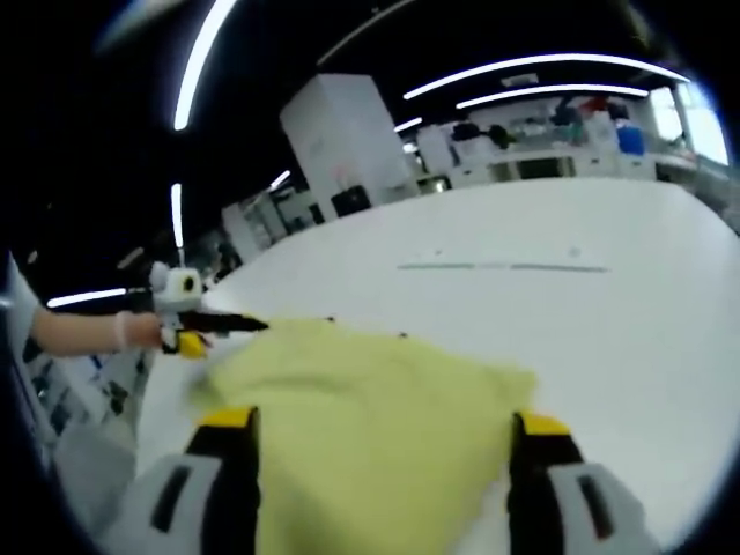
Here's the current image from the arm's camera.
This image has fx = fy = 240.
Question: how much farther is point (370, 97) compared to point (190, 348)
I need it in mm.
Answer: roughly 2204 millimeters

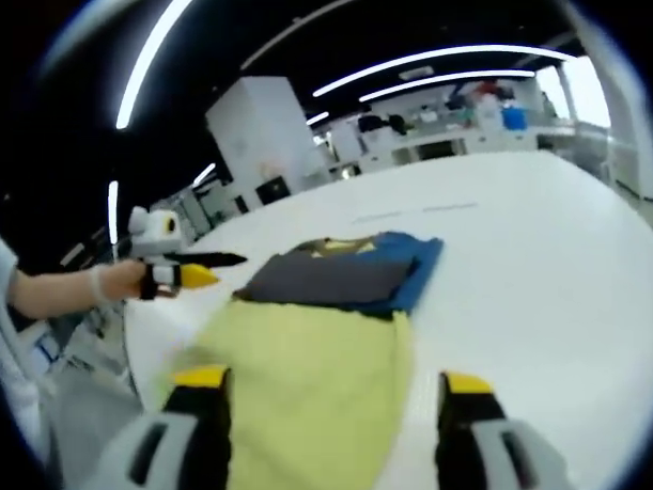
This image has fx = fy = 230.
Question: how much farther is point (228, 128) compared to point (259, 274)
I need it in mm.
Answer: roughly 2330 millimeters

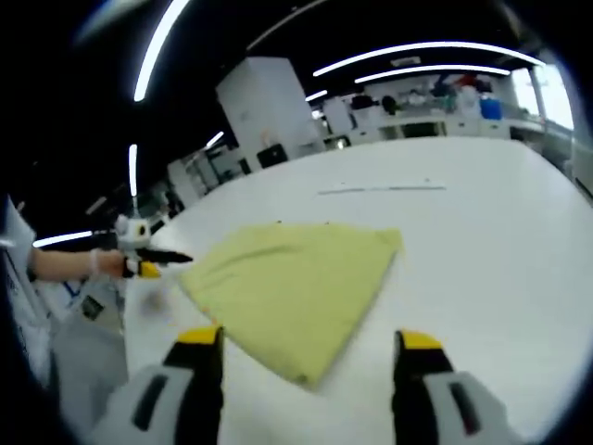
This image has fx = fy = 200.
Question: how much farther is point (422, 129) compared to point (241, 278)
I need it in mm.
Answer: roughly 1978 millimeters

